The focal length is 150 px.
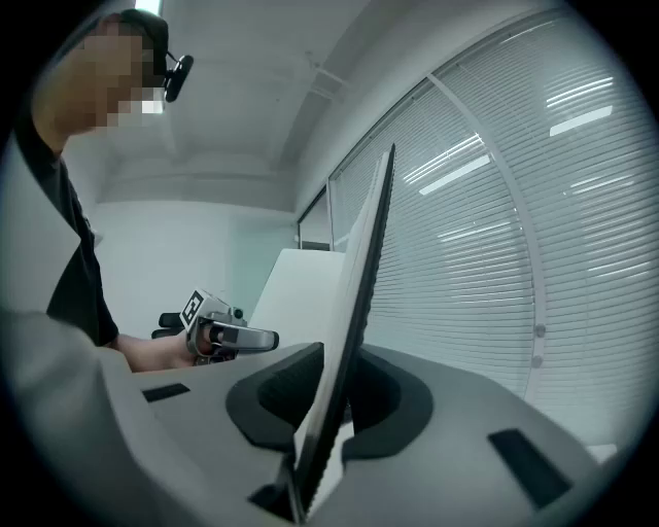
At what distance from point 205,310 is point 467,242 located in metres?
0.79

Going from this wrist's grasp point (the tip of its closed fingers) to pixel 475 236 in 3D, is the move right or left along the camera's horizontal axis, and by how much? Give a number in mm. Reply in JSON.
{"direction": "right", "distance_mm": 548}

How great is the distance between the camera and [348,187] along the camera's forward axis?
3.877 feet

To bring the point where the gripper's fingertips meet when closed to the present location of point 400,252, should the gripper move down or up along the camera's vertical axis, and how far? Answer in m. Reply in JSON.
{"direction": "up", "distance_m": 0.101}

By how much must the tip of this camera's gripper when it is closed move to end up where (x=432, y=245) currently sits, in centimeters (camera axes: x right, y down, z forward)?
(45.8, -12.6, 50.8)

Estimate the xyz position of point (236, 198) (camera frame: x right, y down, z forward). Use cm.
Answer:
(-128.2, -86.7, 183.6)

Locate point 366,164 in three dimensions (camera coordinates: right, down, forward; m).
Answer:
(0.256, -0.711, 1.008)

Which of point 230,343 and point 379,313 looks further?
point 379,313

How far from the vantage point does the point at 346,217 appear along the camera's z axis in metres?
1.19

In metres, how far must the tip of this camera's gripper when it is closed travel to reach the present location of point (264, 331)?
0.12

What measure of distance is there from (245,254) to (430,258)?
1.91 meters

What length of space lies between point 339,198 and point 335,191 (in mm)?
115

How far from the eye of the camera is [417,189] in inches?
26.60

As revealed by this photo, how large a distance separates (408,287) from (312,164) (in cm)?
178.4

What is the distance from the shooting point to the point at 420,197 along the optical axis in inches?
26.07

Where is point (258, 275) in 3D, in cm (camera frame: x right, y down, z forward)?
(-89.5, 16.8, 183.2)

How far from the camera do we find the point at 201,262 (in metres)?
1.56

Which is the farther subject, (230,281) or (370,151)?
(230,281)

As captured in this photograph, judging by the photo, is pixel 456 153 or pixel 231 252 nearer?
pixel 456 153

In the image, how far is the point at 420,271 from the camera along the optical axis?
66.5cm

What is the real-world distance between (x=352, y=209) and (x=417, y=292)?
0.75 meters

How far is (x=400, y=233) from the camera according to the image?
0.77m

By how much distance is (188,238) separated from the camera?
1.52 m

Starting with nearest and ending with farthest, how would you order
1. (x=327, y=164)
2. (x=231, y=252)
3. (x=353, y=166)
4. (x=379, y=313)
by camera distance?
(x=379, y=313) < (x=353, y=166) < (x=327, y=164) < (x=231, y=252)

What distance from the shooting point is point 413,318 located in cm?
67.6

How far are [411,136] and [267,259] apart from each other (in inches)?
74.40

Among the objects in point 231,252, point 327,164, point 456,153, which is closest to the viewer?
point 456,153
